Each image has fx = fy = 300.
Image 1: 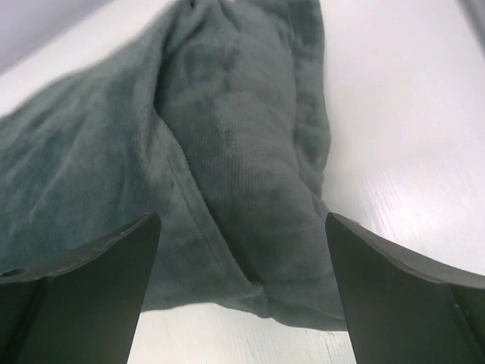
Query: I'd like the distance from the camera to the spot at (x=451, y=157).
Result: About 37.3 centimetres.
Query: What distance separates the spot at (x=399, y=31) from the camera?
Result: About 41.3 centimetres.
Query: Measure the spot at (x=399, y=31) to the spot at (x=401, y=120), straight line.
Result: About 13.2 centimetres.
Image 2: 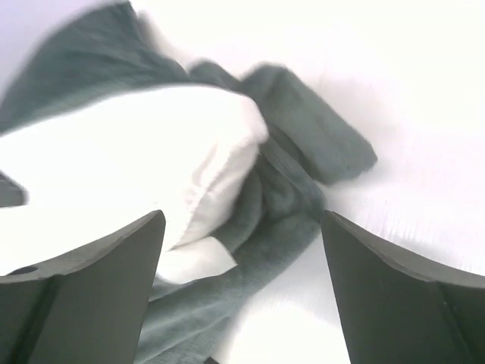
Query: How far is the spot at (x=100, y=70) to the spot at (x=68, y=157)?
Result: About 19.1 centimetres.
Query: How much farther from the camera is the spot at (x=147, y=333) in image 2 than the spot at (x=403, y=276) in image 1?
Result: 15.4 centimetres.
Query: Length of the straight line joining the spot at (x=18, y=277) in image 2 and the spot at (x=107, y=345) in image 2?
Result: About 3.7 centimetres.
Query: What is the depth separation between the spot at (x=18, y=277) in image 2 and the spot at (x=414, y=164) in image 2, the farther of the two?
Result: About 22.9 centimetres.
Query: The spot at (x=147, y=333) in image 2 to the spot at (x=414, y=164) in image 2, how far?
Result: About 29.4 centimetres.
